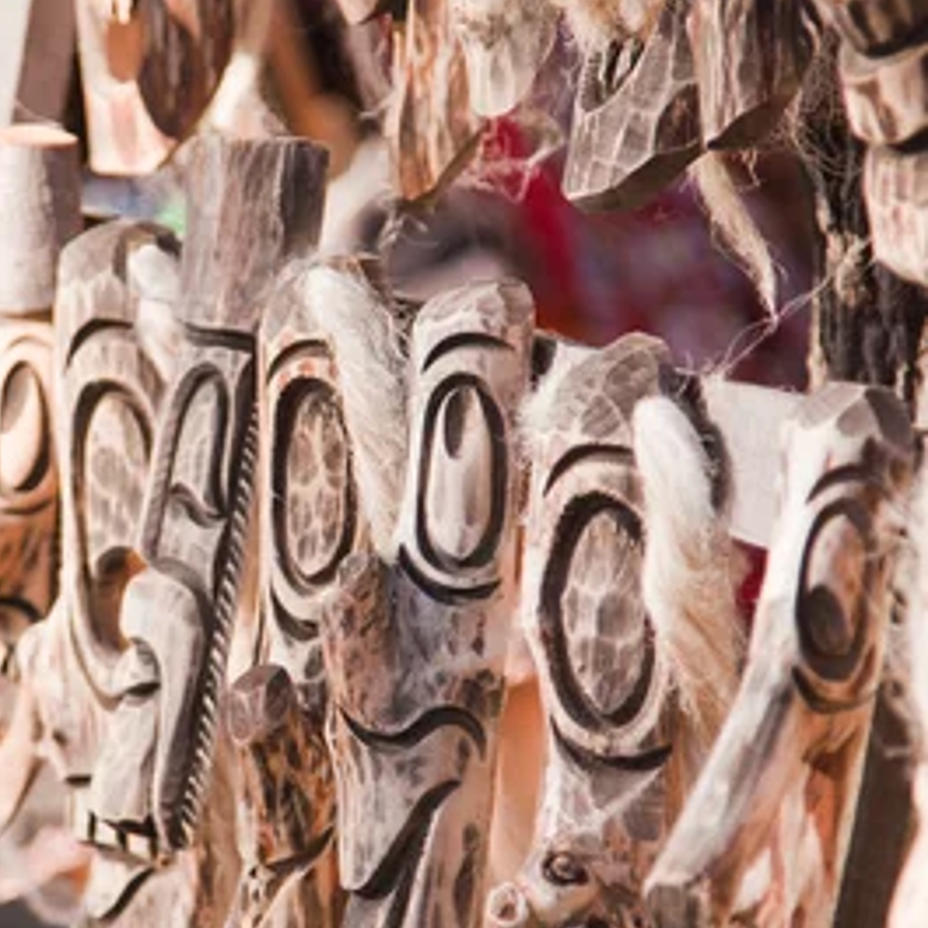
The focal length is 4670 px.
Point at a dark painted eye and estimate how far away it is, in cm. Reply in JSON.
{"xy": [835, 590], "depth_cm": 130.3}
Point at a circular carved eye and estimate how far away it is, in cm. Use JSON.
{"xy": [597, 614], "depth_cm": 142.3}
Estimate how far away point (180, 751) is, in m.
1.65
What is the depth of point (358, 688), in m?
1.50
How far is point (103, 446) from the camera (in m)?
1.76
